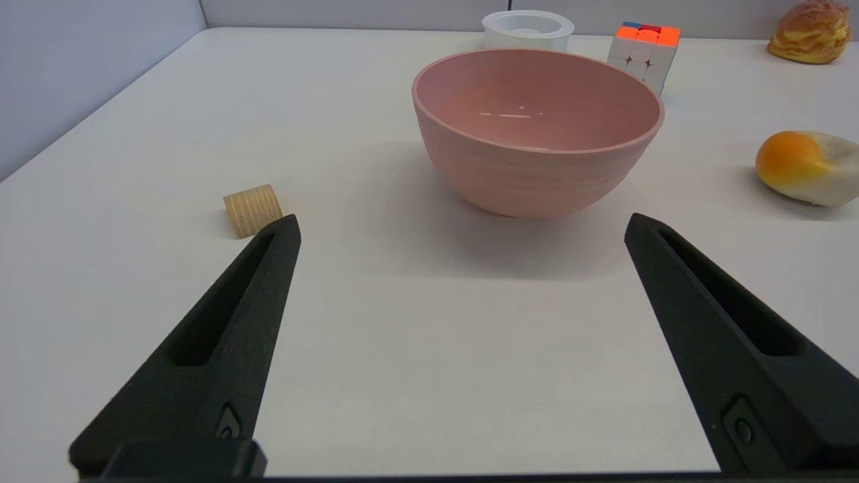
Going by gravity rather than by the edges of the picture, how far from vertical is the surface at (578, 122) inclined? ~22°
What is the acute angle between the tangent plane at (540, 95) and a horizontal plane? ~69°
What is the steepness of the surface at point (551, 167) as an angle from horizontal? ~78°
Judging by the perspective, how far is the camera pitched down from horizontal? ~42°
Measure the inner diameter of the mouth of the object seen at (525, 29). ~9 centimeters
